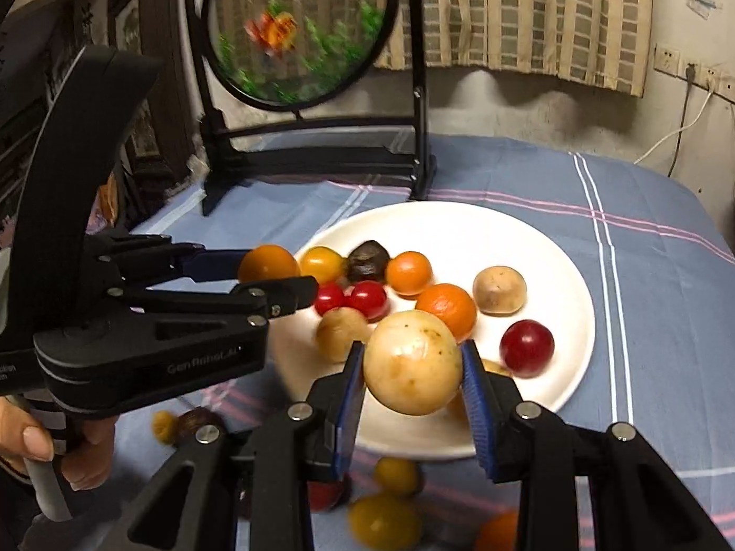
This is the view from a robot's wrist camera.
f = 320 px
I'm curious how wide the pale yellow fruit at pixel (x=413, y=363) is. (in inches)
about 1.3 inches
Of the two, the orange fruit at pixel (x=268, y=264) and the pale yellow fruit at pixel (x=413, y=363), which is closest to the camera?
the pale yellow fruit
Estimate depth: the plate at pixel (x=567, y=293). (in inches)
about 9.7 inches
